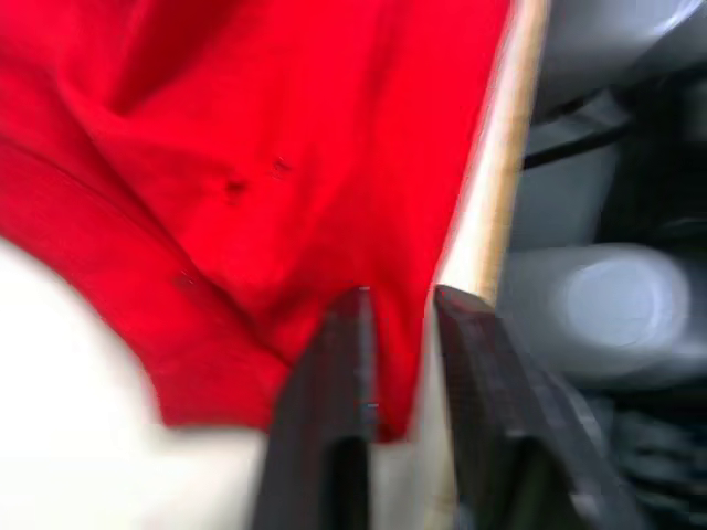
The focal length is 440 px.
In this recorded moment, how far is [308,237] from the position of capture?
0.096m

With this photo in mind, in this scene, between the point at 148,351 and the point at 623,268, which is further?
the point at 623,268

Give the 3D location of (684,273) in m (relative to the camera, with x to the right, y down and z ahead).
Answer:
(0.204, 0.006, 0.265)

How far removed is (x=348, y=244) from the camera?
3.82 inches

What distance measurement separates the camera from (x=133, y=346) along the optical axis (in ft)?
0.311

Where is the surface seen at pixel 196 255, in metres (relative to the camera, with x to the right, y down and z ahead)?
(-0.036, -0.002, 0.099)

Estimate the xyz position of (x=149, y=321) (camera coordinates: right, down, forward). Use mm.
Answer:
(-45, 13, 95)

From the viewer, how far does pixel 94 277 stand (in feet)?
0.322

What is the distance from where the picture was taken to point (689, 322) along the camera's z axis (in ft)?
0.811

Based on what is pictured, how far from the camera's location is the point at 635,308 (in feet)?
0.864

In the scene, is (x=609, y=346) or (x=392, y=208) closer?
(x=392, y=208)

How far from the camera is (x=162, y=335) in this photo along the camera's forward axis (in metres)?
0.095

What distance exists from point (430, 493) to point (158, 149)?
0.099m

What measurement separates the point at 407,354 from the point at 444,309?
0.017m

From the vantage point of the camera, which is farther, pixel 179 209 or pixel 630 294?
pixel 630 294

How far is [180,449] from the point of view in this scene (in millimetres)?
90

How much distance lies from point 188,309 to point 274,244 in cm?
2.4

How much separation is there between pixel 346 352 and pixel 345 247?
32mm

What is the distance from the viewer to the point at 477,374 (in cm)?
6.6

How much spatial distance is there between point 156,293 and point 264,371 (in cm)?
3.1
